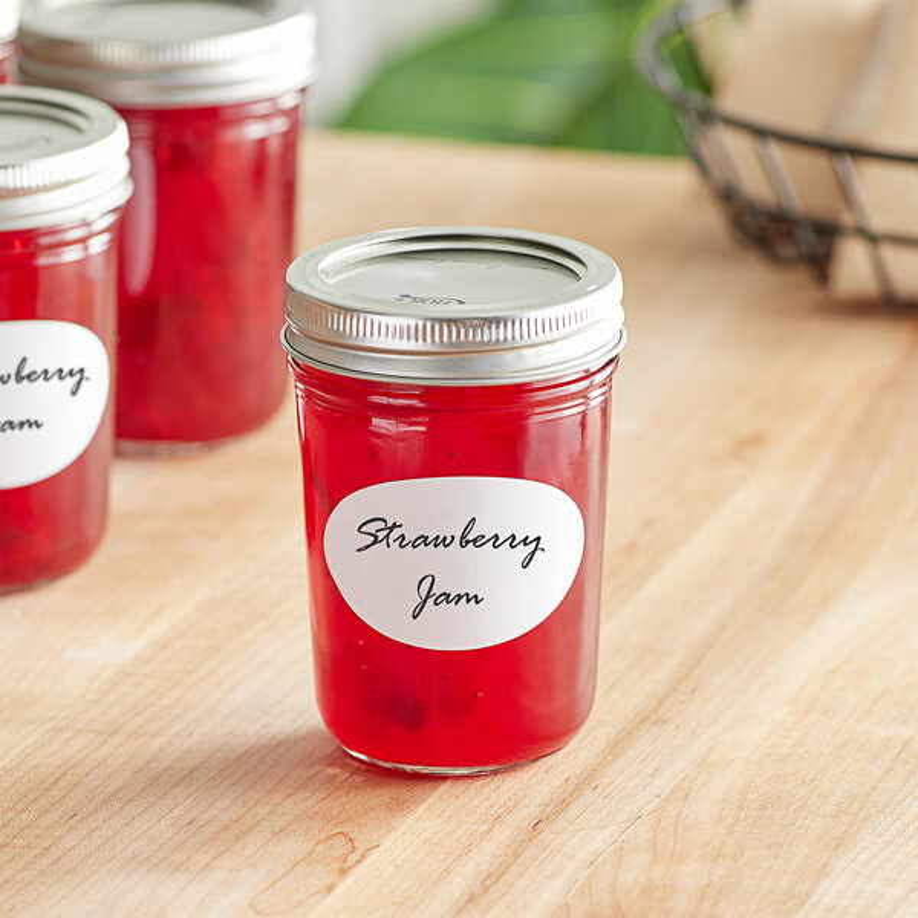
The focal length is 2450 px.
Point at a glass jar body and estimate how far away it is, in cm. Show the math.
Pixel: (479, 680)
Edge pixels: (449, 386), (458, 771)
Apparent size = √((458 - 449)² + (771 - 386)²) = 385 px
True size ≈ 8.5 cm
Distance from the camera = focal length · true size / apparent size = 2450 · 8.5 / 385 = 54.1 cm
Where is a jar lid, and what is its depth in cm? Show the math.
Pixel: (455, 306)
Edge pixels: (286, 306), (620, 306)
Apparent size = 620 - 286 = 334 px
True size ≈ 7.1 cm
Distance from the camera = focal length · true size / apparent size = 2450 · 7.1 / 334 = 52.1 cm
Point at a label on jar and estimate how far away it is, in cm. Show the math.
Pixel: (456, 557)
Edge pixels: (328, 563), (582, 554)
Apparent size = √((582 - 328)² + (563 - 554)²) = 254 px
True size ≈ 5.5 cm
Distance from the camera = focal length · true size / apparent size = 2450 · 5.5 / 254 = 53.1 cm
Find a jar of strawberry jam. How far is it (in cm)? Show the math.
Pixel: (453, 485)
Edge pixels: (453, 228), (453, 770)
Apparent size = 770 - 228 = 542 px
True size ≈ 11.7 cm
Distance from the camera = focal length · true size / apparent size = 2450 · 11.7 / 542 = 52.9 cm
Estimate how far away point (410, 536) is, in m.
0.52
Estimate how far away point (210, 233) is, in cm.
70.7
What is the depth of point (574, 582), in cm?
54.3
